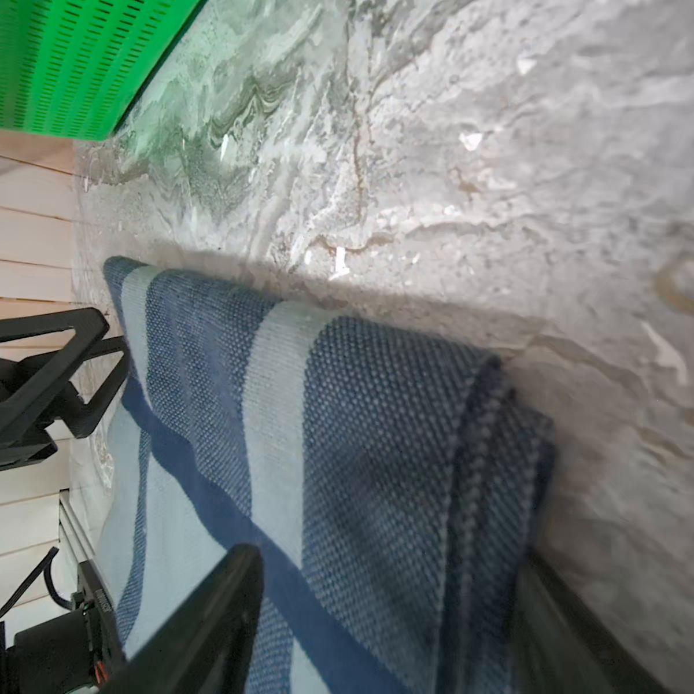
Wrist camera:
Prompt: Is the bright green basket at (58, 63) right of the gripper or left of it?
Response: Left

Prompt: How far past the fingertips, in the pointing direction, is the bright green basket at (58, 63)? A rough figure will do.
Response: 24 cm

